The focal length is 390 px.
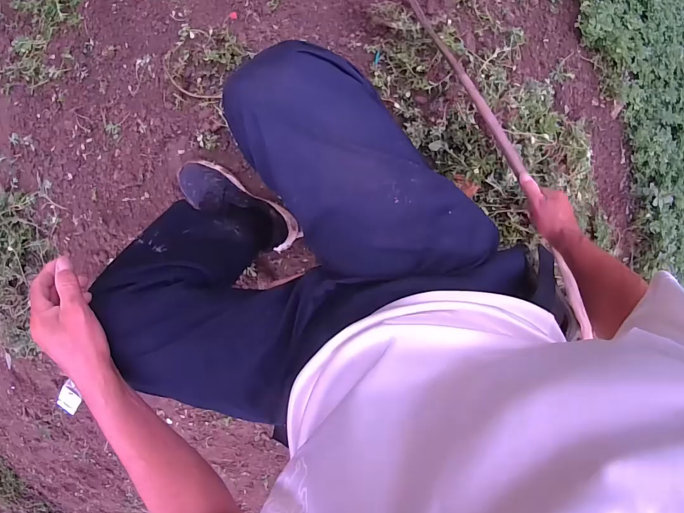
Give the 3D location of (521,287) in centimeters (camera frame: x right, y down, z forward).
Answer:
(21.7, 3.7, 43.6)

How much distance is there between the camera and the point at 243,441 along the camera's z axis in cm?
108.2

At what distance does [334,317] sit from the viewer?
413 millimetres

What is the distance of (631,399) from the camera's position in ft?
0.506

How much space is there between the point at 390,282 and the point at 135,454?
331 millimetres

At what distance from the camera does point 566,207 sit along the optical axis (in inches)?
21.12

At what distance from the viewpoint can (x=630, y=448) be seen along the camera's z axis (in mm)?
129

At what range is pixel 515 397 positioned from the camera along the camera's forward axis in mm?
204

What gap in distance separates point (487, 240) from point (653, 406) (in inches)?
11.41

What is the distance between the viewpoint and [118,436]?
1.000 feet

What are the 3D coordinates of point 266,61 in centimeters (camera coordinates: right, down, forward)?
(-7.2, -17.8, 32.0)

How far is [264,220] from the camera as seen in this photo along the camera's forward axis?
69.8 centimetres

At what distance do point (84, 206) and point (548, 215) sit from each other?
937mm

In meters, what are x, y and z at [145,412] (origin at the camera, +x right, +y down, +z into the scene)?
(-0.202, 0.154, 0.335)

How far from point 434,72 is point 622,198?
0.668m

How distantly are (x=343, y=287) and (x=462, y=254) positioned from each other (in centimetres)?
14.0

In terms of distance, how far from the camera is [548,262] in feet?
1.426
